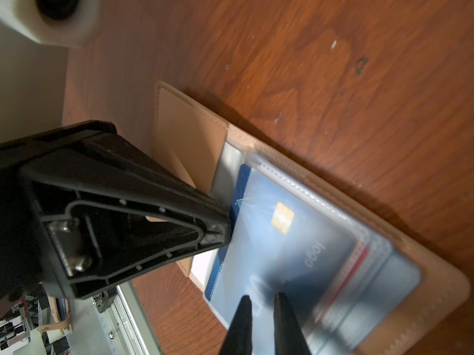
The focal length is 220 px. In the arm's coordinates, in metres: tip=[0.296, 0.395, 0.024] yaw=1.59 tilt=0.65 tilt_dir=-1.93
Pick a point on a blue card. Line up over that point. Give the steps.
Blue card: pixel (284, 250)
Spot straight below the gripper: (277, 289)
Gap right in the picture ≈ 0.003 m
Gap up in the picture ≈ 0.020 m
Picture right, in the arm's axes = (cos(yaw), sin(yaw)) = (cos(1.59), sin(1.59)) = (-0.019, 1.000)
Picture up, in the arm's axes = (-sin(yaw), cos(yaw)) = (-1.000, -0.019)
Move = gap right · picture right + gap up · picture up = 0.003 · (-0.019, 1.000) + 0.020 · (-1.000, -0.019) = (-0.020, 0.003) m
Target = tip + move = (0.296, 0.395) + (-0.020, 0.003) = (0.276, 0.398) m
Length of the move = √((-0.020)² + 0.003²) = 0.02022 m
Lined up already (within 0.02 m)? 0.02022 ≥ 0.02, so no
